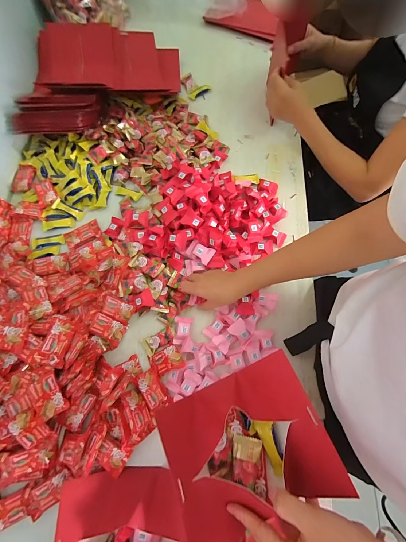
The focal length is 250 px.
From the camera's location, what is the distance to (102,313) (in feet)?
1.623

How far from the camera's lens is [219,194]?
54.9cm

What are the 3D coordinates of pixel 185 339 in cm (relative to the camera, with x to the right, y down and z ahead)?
(-3.3, 12.9, 48.0)

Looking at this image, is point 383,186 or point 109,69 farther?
point 109,69

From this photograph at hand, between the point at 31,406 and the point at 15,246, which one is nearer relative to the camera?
the point at 31,406

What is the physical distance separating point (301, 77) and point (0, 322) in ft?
3.167

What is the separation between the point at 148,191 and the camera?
0.595 meters

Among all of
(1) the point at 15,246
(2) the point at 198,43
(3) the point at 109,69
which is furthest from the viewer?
(2) the point at 198,43

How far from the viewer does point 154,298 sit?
491 mm

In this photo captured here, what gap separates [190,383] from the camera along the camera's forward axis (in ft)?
1.476

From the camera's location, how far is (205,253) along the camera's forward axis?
20.07 inches

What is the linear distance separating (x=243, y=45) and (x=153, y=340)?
2.962 feet

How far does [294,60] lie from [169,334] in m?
0.765

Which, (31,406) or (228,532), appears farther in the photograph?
(31,406)

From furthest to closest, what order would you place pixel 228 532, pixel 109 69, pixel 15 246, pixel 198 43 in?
pixel 198 43 → pixel 109 69 → pixel 15 246 → pixel 228 532

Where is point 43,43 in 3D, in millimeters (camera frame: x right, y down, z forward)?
(-397, -568, 631)

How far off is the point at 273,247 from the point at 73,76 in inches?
26.15

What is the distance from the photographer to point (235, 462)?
307mm

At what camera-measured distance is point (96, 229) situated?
1.858 ft

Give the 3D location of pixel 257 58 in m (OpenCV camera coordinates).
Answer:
(0.164, -0.638, 0.760)

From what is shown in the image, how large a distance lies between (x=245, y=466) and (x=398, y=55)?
77.0 centimetres

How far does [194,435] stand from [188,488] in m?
0.047

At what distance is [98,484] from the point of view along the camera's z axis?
0.397 metres
